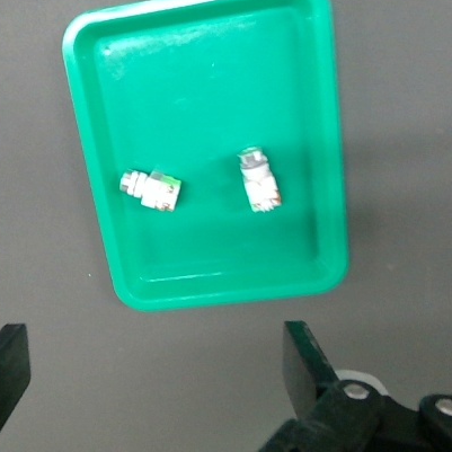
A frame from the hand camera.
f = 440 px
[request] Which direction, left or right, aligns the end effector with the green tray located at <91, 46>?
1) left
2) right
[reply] 1
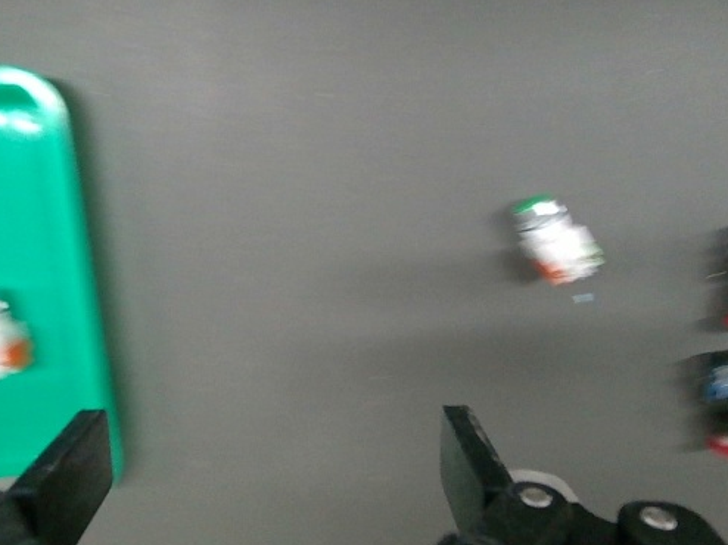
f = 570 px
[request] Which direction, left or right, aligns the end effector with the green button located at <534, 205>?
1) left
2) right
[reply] 2
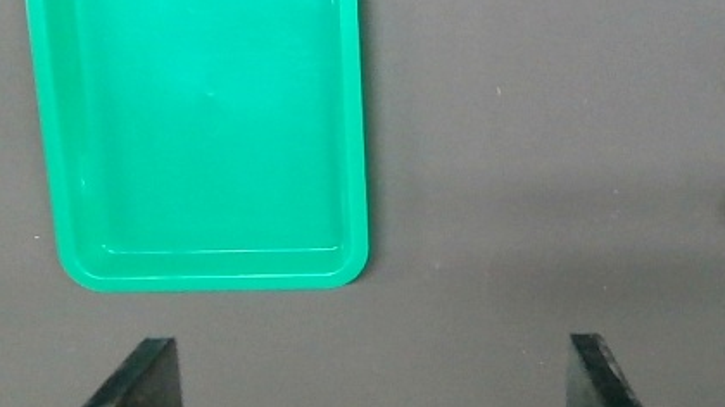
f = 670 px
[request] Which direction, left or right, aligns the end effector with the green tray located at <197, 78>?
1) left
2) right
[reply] 1
